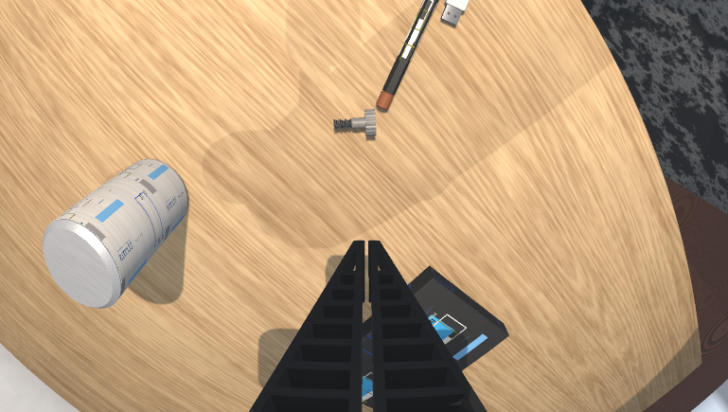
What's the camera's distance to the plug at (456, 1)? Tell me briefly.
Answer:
About 23.0cm.
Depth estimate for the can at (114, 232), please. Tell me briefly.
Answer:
Around 19.1cm.
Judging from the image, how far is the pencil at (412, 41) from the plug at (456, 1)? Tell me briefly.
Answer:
Around 4.4cm.
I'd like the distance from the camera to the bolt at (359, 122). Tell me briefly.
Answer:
Depth: 26.0cm.
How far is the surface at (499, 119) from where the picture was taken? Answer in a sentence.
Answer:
I'd say 27.4cm.
